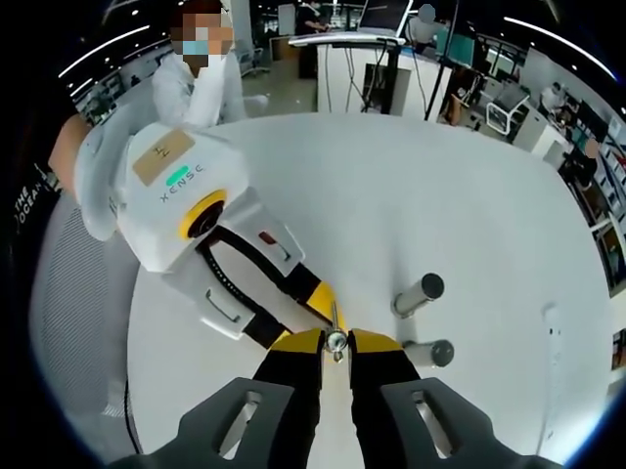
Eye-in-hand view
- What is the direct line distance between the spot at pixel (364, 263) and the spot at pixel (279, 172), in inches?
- around 6.7 inches
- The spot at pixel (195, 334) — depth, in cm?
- around 16.2 centimetres
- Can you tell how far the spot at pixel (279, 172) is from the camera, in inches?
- around 10.8 inches
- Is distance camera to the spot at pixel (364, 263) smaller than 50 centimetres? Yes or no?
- yes
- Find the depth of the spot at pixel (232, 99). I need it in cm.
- around 61.2 centimetres
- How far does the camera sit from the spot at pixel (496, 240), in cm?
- around 21.9 centimetres
